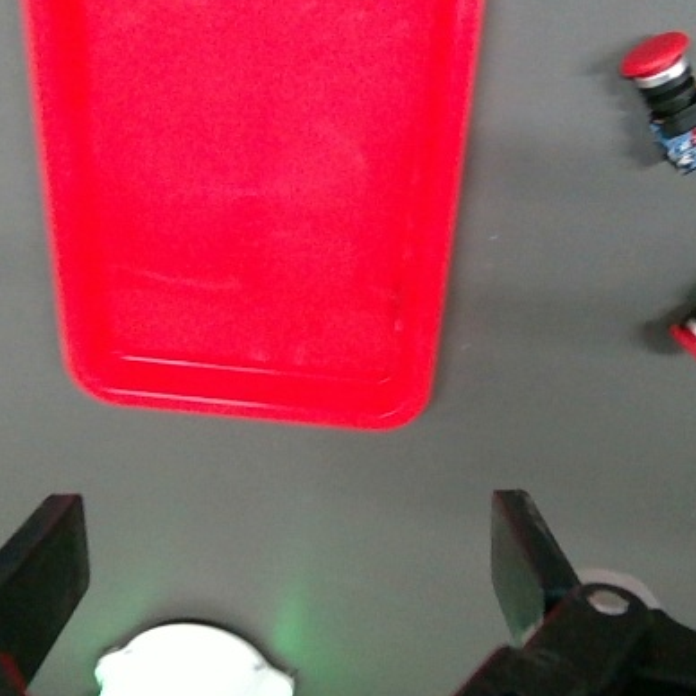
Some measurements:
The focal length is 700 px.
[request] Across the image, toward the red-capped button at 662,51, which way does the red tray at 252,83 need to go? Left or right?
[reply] right
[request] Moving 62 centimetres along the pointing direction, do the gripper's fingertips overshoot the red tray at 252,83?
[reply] Yes
